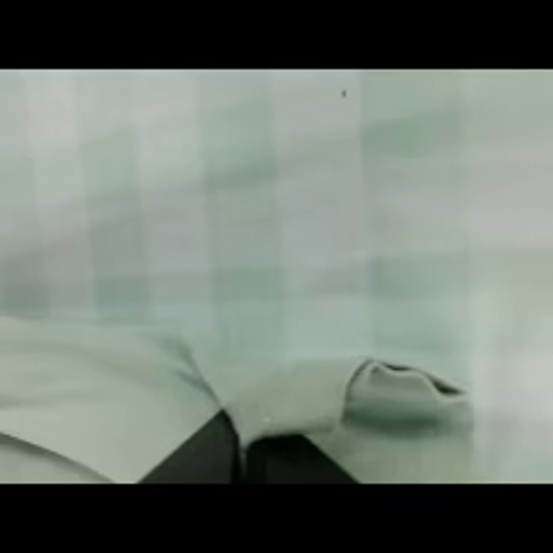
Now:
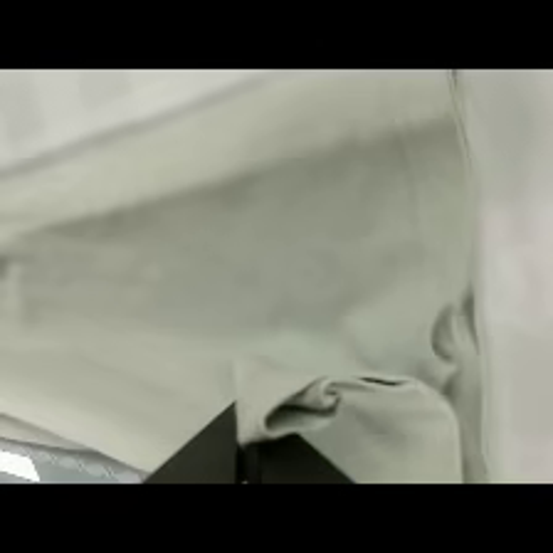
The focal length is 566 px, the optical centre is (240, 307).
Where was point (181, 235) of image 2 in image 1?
hidden
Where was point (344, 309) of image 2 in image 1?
out of view
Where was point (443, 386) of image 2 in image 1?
out of view
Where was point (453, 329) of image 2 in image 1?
out of view
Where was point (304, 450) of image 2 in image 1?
on the gripper
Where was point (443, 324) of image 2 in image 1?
out of view
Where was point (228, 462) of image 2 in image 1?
on the gripper
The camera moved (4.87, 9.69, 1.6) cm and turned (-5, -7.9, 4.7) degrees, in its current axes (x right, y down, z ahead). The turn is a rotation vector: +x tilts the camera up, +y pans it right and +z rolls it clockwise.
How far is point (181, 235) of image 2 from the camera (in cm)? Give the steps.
In image 1: hidden, so can't triangulate
Depth ≈ 29.9 cm
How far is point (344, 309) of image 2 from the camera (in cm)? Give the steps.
In image 1: out of view, so can't triangulate
Depth ≈ 25.6 cm
